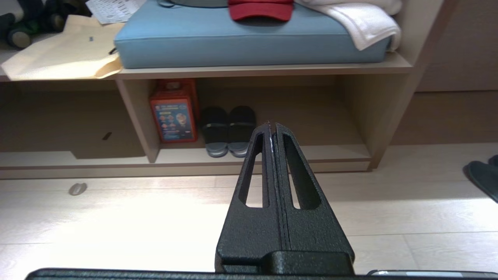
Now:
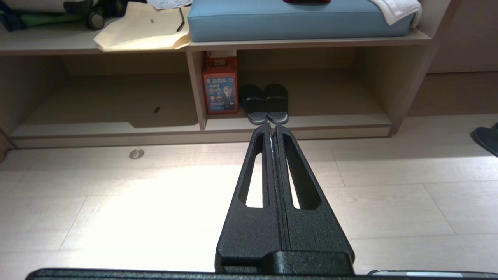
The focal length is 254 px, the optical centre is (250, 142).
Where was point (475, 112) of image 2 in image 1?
[470, 141]
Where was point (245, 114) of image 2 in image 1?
[203, 143]
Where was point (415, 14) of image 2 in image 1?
[392, 37]
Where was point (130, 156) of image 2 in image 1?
[70, 192]
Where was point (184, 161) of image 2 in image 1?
[129, 199]
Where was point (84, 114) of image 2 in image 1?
[24, 140]
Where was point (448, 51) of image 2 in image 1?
[441, 69]
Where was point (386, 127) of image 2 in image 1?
[365, 162]
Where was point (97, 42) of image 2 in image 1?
[4, 68]
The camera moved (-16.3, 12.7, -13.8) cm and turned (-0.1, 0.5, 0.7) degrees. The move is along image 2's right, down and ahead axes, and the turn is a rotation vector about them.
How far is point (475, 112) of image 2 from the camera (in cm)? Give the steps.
Same point in image 1: (470, 141)
Lens distortion: small
Without the rotation = (470, 141) rotated by (0.1, -0.5, -0.7) degrees = (466, 138)
Shift in y = 138 - 112 = 26 px
Pixels from centre = 138 - 142 = -4 px
Depth = (focal length * move down - pixels from centre * move ahead) / shift = (254 * 12.7 - (-4) * (-13.8)) / 26 = (3225.8 - 55.2) / 26 = 3170.6 / 26 = 121.9 cm
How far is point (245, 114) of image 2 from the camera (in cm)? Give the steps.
Same point in image 1: (203, 143)
Lens distortion: small
Without the rotation = (203, 143) rotated by (0.1, -0.5, -0.7) degrees = (201, 143)
Shift in x = 201 - 245 = -44 px
Pixels from centre = 201 - 250 = -49 px
Depth = (focal length * move right - pixels from centre * move ahead) / shift = (254 * (-16.3) - (-49) * (-13.8)) / (-44) = (-4140.2 - 676.2) / (-44) = -4816.4 / (-44) = 109.5 cm
